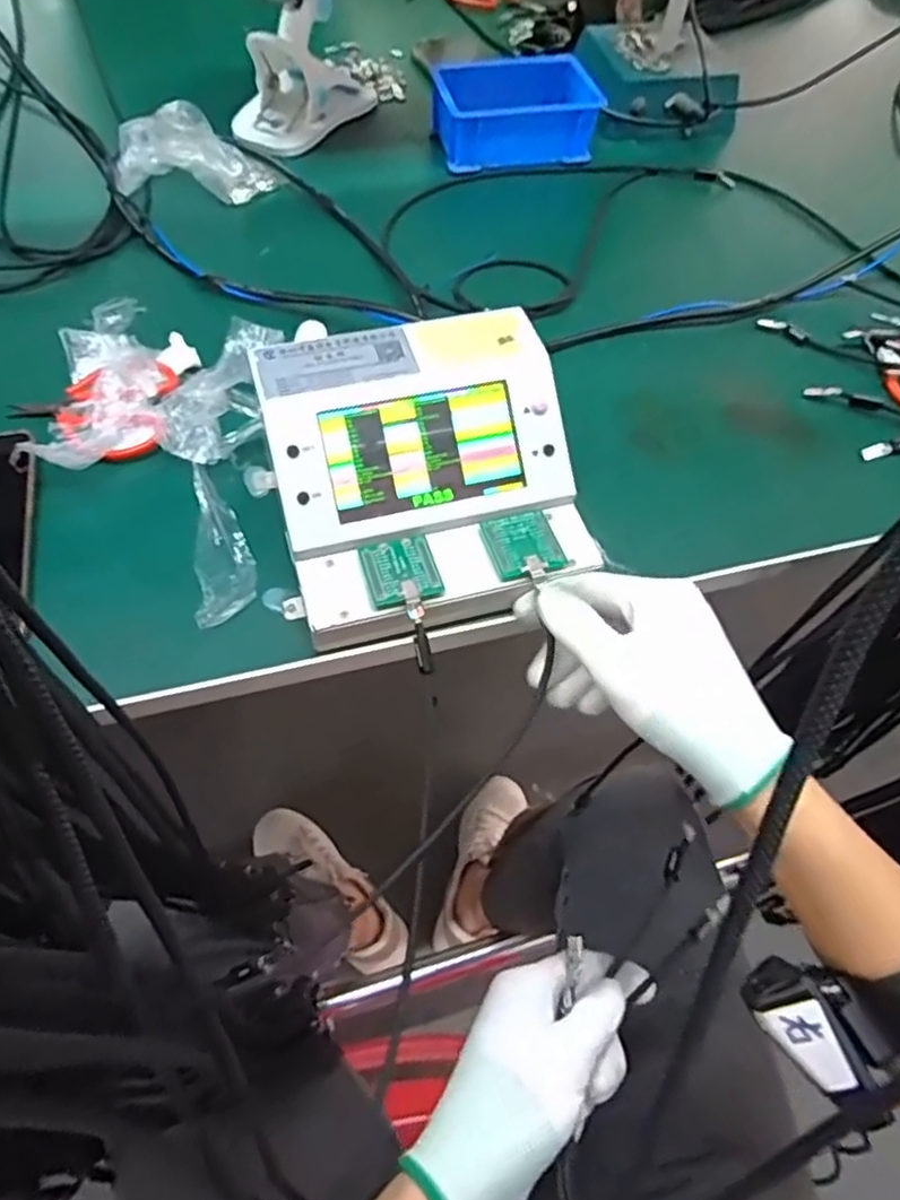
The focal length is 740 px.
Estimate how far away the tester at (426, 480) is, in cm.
42.9
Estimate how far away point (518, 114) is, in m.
0.67
